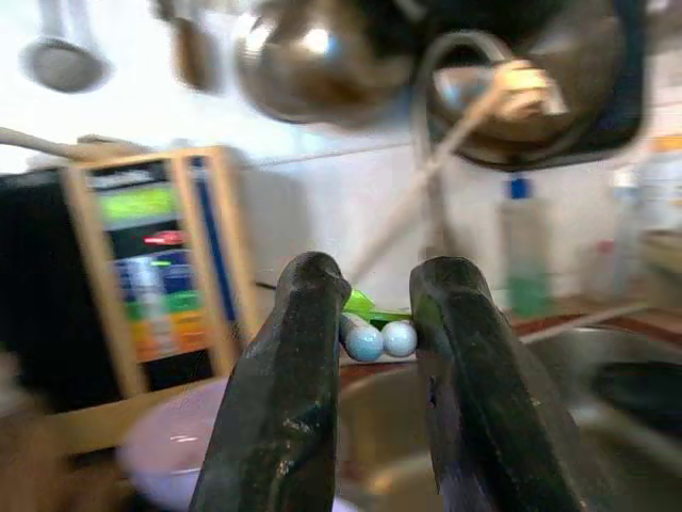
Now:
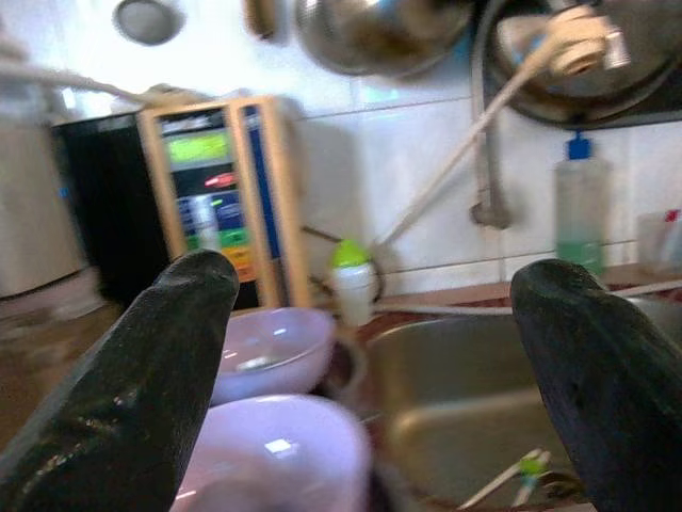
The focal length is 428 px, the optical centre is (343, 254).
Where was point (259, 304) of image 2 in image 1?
[214, 373]
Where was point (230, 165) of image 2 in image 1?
[175, 222]
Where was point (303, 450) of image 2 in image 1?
out of view
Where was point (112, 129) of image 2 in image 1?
[27, 186]
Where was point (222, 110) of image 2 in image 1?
[163, 162]
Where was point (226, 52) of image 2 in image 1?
[161, 101]
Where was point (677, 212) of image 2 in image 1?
[610, 245]
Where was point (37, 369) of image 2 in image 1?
out of view
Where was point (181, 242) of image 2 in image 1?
[118, 310]
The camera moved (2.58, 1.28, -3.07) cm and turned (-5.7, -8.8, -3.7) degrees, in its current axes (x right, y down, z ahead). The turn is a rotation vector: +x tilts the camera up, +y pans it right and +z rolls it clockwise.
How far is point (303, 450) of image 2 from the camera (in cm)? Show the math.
Match in image 1: out of view, so can't triangulate
Depth ~ 27.1 cm
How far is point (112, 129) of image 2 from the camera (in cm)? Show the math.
Match in image 1: (27, 186)
Lens distortion: small
Corrected for the turn = (27, 186) rotated by (5.7, 8.8, 3.7) degrees = (119, 133)
Parallax in x = 119 - 112 = 7 px, too small to triangulate
Depth ~ 42.9 cm
